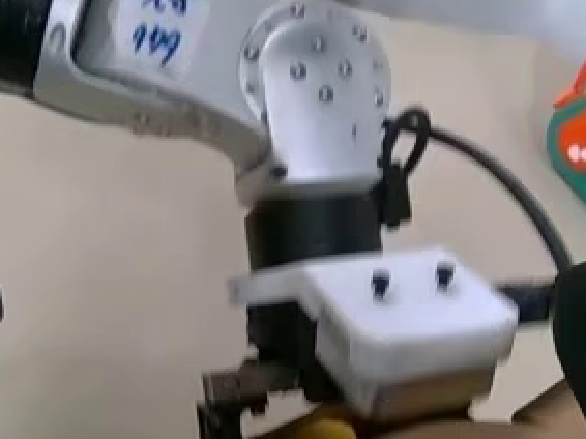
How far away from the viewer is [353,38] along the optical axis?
0.275 m

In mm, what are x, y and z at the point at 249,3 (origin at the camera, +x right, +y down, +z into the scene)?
(-14, -68, 262)

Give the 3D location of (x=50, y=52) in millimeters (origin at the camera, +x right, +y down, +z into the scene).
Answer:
(-75, -51, 251)

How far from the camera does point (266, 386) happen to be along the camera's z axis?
0.267m

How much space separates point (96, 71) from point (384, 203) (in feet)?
0.345

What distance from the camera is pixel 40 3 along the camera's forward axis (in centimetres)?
24.9

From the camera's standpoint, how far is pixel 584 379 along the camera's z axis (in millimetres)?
98

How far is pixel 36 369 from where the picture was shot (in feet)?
1.212

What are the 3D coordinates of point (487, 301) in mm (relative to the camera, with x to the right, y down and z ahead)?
(55, 24, 236)

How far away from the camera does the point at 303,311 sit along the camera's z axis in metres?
0.250

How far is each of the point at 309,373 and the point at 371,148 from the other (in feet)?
0.251

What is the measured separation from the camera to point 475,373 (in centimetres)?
23.0

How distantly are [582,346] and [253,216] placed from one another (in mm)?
187

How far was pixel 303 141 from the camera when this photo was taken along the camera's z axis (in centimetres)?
26.3

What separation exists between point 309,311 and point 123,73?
3.64 inches

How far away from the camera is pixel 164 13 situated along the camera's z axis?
0.835ft
